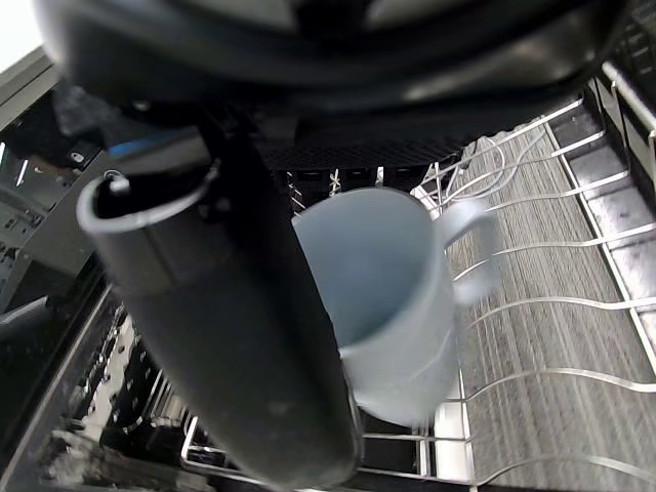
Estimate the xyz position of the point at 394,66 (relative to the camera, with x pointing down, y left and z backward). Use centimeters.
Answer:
(-2.9, -1.0, -4.9)

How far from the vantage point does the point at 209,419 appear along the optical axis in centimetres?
6.7

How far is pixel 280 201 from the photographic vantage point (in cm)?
6.4

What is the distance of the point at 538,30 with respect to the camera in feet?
0.15

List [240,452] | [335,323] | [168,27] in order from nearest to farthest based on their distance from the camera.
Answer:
[168,27]
[240,452]
[335,323]

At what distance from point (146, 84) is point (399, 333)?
9.2 centimetres

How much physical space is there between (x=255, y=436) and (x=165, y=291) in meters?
0.04

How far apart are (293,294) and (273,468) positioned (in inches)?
1.86

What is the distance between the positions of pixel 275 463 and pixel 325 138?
0.08 m

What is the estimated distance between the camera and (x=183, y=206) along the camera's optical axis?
50 mm

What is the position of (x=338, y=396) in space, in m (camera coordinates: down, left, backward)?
(0.038, -0.002, -0.080)

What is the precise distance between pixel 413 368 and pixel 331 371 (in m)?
0.07

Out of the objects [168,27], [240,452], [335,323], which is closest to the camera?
[168,27]

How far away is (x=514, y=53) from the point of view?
0.156ft

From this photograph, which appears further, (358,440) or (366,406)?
(366,406)

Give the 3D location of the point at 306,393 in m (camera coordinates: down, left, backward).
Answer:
(0.033, 0.006, -0.071)

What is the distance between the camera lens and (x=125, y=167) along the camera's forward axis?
0.169 ft

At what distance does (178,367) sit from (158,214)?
3.1cm

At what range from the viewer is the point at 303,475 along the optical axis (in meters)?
0.08

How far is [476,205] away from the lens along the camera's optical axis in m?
0.14

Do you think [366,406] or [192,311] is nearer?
[192,311]

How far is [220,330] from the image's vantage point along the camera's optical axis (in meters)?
0.06

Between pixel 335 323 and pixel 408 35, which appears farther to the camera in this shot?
pixel 335 323
